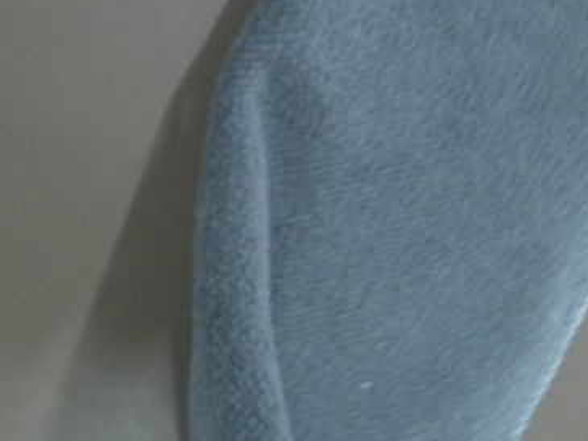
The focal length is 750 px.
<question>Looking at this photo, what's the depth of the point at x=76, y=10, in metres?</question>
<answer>0.17</answer>
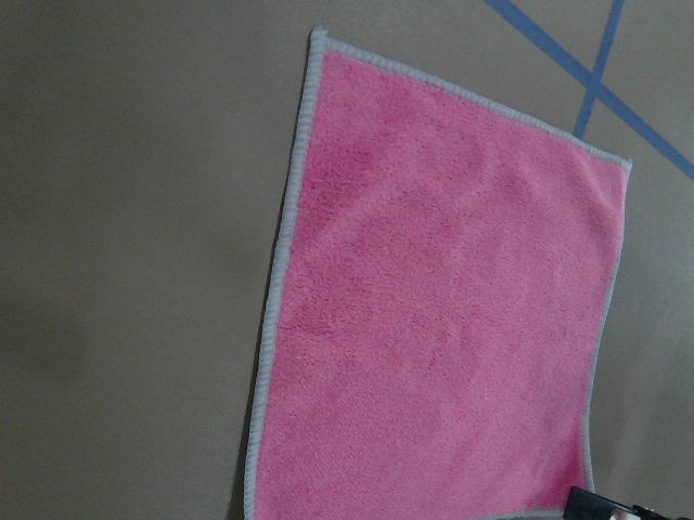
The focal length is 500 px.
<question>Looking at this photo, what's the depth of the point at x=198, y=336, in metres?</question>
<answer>0.21</answer>
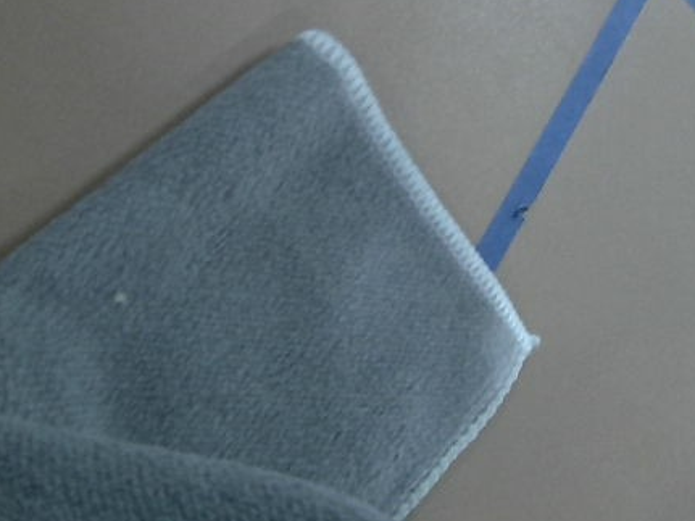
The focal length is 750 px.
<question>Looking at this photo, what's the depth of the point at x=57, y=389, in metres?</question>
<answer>0.19</answer>
